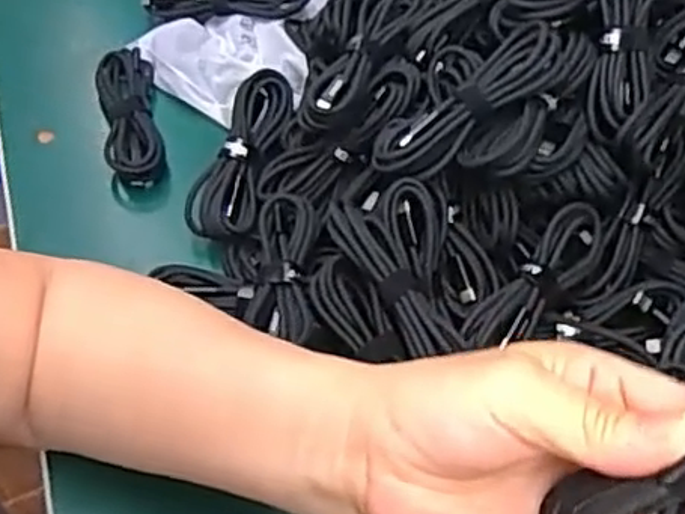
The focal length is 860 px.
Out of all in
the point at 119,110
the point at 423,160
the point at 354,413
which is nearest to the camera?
the point at 354,413

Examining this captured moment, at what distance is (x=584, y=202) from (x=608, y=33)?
9.1 cm

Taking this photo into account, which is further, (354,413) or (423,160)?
(423,160)

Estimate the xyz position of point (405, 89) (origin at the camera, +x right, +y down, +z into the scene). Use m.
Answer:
(0.036, -0.094, 0.482)

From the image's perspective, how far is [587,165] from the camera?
465mm

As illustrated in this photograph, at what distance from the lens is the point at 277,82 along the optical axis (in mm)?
523

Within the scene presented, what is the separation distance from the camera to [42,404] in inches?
14.70

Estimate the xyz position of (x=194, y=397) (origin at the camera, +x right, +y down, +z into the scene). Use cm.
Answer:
(-5.8, 5.5, 33.8)

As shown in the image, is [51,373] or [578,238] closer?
[51,373]

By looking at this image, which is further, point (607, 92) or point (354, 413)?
point (607, 92)

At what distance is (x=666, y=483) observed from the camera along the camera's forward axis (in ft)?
0.773

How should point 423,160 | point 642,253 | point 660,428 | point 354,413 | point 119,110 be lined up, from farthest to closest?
point 119,110
point 642,253
point 423,160
point 354,413
point 660,428

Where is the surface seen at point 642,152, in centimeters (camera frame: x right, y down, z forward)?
(15.8, -5.5, 45.5)

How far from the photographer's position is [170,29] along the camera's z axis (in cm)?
58.8

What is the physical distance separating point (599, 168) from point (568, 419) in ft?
0.808

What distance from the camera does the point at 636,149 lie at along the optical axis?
0.452 meters

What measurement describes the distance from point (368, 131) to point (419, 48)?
58 millimetres

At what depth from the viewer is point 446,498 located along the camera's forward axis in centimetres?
27.3

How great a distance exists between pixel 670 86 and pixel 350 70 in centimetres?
17.6

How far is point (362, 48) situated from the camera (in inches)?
19.19

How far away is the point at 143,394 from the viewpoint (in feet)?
1.158

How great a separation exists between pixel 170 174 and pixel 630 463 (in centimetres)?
37.2
